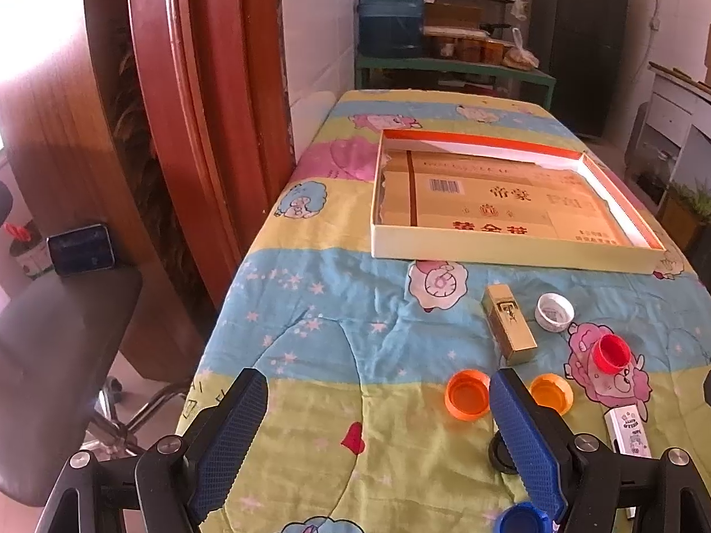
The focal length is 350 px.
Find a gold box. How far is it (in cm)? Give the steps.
Location: (509, 325)
Edges: (489, 330), (525, 318)
Size in pixels = sqrt((525 - 489)^2 + (330 - 318)^2) = 38 px
Physical size ≈ 2.6 cm
Depth = focal length * physical size / size in pixels = 350 * 2.6 / 38 = 23.9 cm
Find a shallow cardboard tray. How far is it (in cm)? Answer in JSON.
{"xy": [505, 249], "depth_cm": 27.7}
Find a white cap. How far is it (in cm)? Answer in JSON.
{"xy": [554, 312], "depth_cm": 24.6}
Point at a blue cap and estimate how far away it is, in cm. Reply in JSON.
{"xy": [522, 527], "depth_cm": 13.5}
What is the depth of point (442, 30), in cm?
109.5
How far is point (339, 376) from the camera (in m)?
0.211
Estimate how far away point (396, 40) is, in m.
1.110
